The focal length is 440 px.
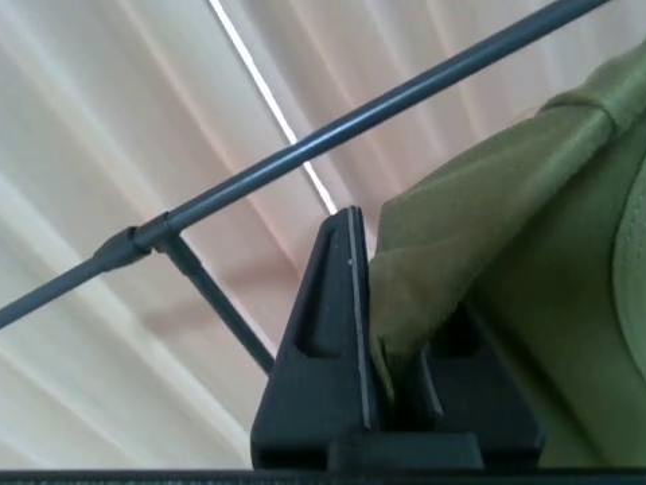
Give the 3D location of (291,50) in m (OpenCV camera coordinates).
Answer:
(-0.042, -0.254, 0.579)

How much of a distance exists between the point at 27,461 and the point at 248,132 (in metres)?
0.846

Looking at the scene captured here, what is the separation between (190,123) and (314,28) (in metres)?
0.211

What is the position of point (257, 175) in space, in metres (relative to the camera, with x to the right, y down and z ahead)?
(-0.056, -0.058, 0.378)

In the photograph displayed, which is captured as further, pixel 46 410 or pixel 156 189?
pixel 46 410

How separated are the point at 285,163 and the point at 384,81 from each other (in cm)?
30.4

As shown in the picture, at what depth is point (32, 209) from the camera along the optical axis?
0.650m

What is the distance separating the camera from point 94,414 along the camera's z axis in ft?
2.818

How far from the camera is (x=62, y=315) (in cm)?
75.5

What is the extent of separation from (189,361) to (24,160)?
0.419 m

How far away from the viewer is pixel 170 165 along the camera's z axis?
63.1 centimetres

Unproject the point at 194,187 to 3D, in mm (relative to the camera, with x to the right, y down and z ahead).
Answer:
(-189, -81, 647)

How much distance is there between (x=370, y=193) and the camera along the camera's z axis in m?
0.685

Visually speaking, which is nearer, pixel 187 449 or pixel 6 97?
pixel 6 97

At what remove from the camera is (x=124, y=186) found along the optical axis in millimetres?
642

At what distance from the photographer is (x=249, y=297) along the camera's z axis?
28.94 inches

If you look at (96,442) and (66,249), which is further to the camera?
(96,442)

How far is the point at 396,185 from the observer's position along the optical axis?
68.1 centimetres

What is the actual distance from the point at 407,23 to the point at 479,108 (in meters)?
0.161

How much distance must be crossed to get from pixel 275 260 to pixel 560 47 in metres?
0.525

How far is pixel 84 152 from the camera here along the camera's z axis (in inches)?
24.46
